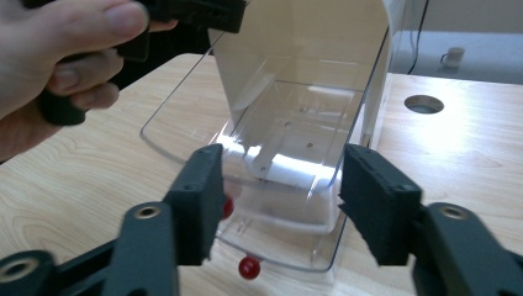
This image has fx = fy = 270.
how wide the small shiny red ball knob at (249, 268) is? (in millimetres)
17 millimetres
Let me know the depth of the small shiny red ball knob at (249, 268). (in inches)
8.4 inches
